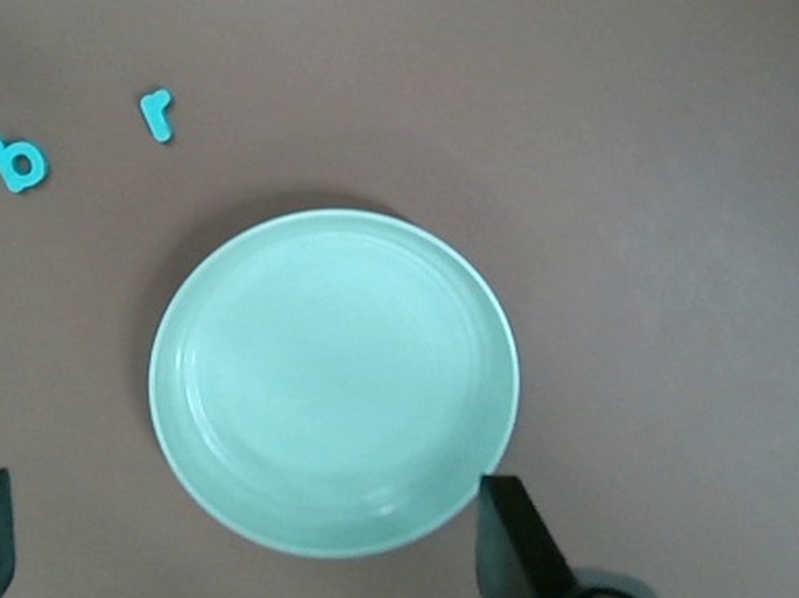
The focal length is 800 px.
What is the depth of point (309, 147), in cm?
43.1
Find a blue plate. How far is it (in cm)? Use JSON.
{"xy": [334, 379], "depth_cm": 45.1}
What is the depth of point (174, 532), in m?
0.47
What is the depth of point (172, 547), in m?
0.47
